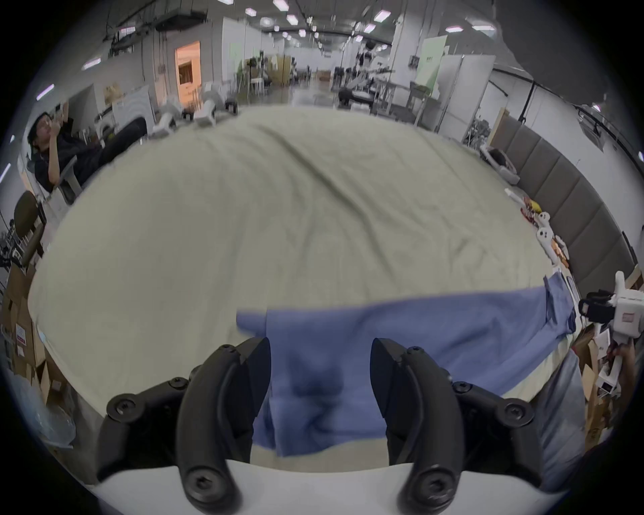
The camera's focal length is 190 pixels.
Query: I'd like to know which is nearer the camera: the surface at (164,193) or the surface at (478,338).
Result: The nearer one is the surface at (478,338).
Query: Any idea how far the surface at (277,96) is from the surface at (164,193)?
Result: The distance is about 192.0 inches.
Query: The surface at (277,96) and the surface at (376,238): which one is nearer to the camera?
Result: The surface at (376,238) is closer to the camera.
Query: Checking: how far is the surface at (478,338) from the surface at (283,217)?
Result: Roughly 11.4 inches.
Query: which of the surface at (283,217) and the surface at (232,157) does the camera see from farther away
Result: the surface at (232,157)
Query: The surface at (330,159) is less than 10 inches from camera, true? True or false?
Result: False.
Query: Distance between the surface at (232,157) and the surface at (330,159) please
Result: Approximately 8.4 inches.
